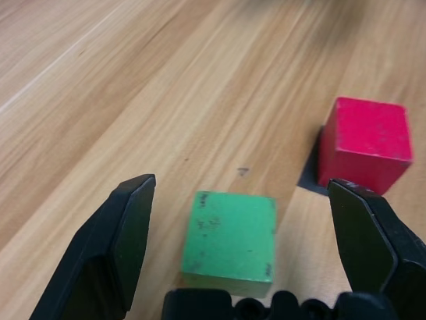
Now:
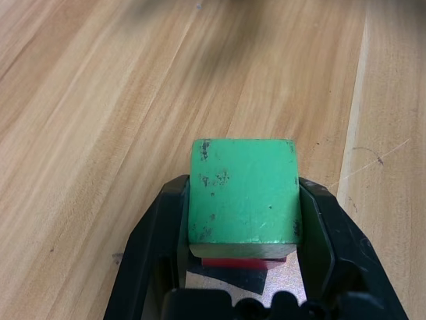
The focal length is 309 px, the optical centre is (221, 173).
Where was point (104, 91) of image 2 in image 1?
[230, 54]
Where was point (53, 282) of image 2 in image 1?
[188, 182]
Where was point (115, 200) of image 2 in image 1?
[240, 129]
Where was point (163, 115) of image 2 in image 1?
[280, 73]
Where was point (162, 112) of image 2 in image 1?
[279, 71]
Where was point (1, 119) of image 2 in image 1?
[149, 67]
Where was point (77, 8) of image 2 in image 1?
out of view
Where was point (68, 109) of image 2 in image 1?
[201, 64]
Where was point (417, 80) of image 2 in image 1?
out of view
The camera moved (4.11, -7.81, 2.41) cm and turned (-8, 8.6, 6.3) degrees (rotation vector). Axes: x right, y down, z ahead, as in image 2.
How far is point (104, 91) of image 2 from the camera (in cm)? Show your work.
In image 1: (230, 54)
Lens distortion: small
Without the rotation = (230, 54) rotated by (8, -8.6, -6.3) degrees = (166, 2)
Disparity in y = 2 - 91 = -89 px
Pixels from centre = 2 - 173 = -171 px
Depth = (focal length · move down - pixels from centre · move ahead) / disparity = (309 · (-7.81) - (-171) · 2.41) / (-89) = (-2413.29 - (-412.11)) / (-89) = -2001.18 / (-89) = 22.5 cm
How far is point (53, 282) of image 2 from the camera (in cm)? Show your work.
In image 1: (188, 182)
Lens distortion: small
Without the rotation = (188, 182) rotated by (8, -8.6, -6.3) degrees = (139, 145)
Disparity in y = 145 - 282 = -137 px
Pixels from centre = 145 - 173 = -28 px
Depth = (focal length · move down - pixels from centre · move ahead) / disparity = (309 · (-7.81) - (-28) · 2.41) / (-137) = (-2413.29 - (-67.48)) / (-137) = -2345.81 / (-137) = 17.1 cm
